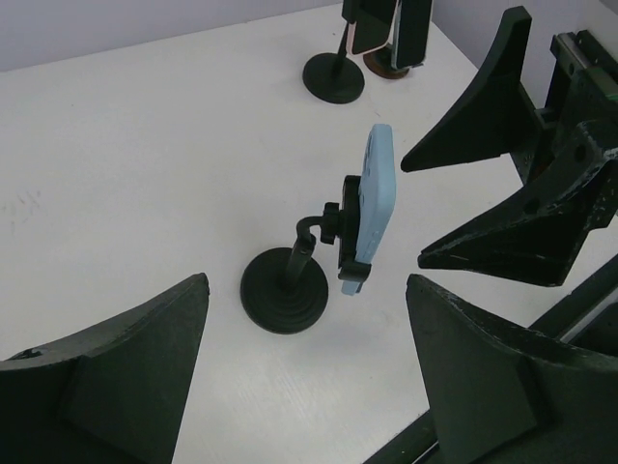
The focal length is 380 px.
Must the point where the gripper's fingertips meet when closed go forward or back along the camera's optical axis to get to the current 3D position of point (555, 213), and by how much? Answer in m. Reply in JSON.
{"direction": "forward", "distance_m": 0.029}

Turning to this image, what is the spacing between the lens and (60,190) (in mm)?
487

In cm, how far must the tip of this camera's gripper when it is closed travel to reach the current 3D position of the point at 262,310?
32.7

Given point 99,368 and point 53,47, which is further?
point 53,47

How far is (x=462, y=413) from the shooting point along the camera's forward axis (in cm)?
9.5

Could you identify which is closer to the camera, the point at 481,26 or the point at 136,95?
the point at 136,95

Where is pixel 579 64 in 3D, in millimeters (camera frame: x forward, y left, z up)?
(193, -139, 90)

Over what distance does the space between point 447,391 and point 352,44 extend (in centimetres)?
53.9

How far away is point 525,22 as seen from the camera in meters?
0.22

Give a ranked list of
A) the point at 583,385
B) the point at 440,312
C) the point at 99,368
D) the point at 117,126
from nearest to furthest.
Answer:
the point at 583,385 → the point at 99,368 → the point at 440,312 → the point at 117,126

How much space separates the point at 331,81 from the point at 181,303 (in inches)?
24.23

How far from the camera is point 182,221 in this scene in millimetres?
503

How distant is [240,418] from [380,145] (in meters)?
0.33

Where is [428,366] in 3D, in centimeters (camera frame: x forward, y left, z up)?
(12.2, -3.8, -4.2)

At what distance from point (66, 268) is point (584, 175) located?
504 millimetres

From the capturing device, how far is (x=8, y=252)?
1.448 ft

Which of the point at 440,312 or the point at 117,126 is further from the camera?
the point at 117,126

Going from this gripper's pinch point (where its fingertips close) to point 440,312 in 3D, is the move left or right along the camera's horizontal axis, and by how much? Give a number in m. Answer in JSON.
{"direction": "right", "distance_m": 0.039}

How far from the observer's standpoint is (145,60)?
607mm

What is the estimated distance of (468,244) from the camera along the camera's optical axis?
217mm

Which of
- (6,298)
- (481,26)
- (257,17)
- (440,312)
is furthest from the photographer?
(481,26)

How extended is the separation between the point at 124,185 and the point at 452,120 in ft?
1.40

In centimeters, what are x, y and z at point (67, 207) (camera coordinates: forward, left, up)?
(47.9, 31.2, 3.9)

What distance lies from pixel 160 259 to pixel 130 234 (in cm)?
5.2

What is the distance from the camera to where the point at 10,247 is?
44.4cm

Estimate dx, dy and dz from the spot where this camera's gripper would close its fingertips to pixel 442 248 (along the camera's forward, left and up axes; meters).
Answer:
(0.078, -0.081, 0.011)

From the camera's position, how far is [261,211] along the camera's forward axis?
1.748 feet
